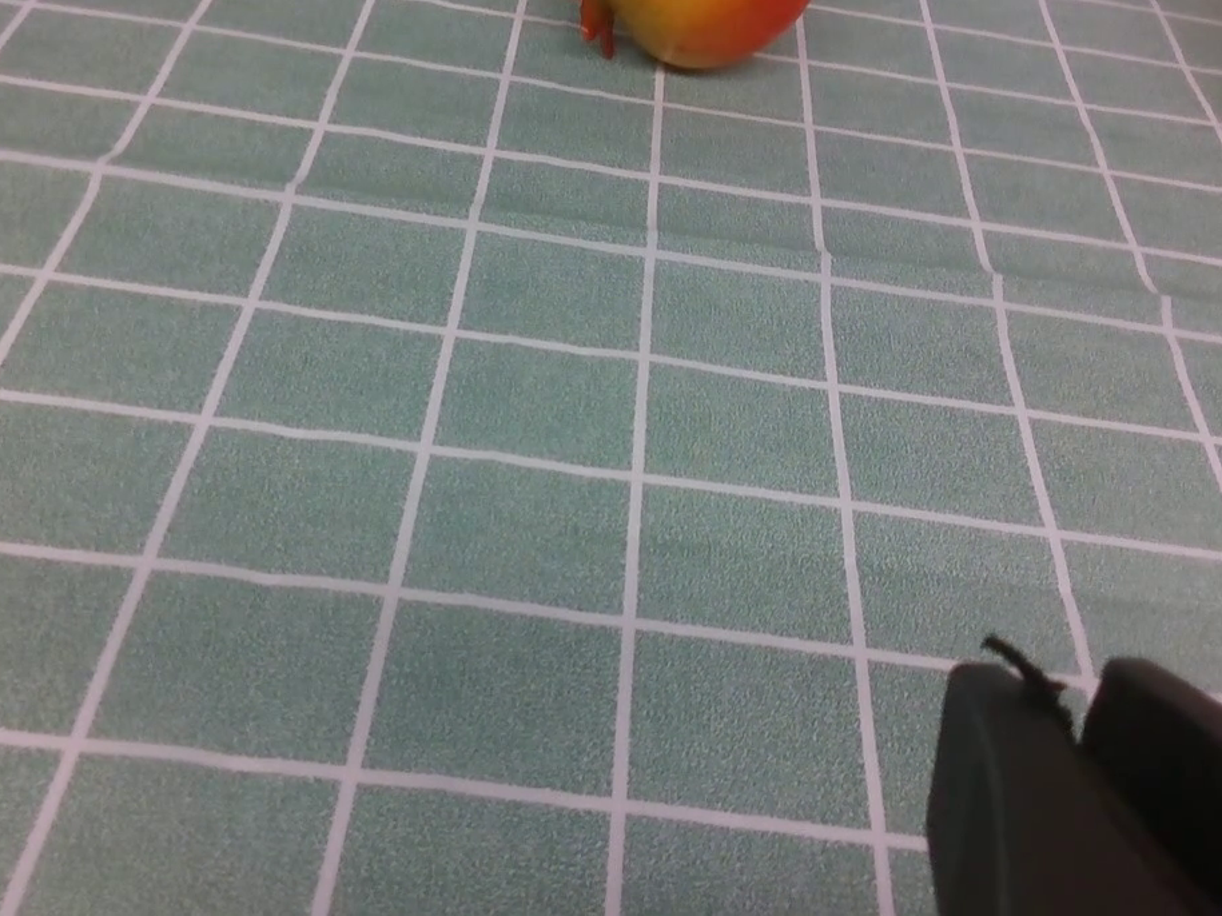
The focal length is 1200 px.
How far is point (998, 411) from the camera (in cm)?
30.8
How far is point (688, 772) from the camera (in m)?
0.227
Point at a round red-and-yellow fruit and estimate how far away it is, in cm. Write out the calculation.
Location: (705, 6)
Endpoints: (581, 12), (803, 12)
Apparent span = 803 - 581 = 222 px
Physical span ≈ 7.1 cm
Depth = focal length · physical span / apparent span = 1200 · 7.1 / 222 = 38.4 cm
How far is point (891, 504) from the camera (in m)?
0.281
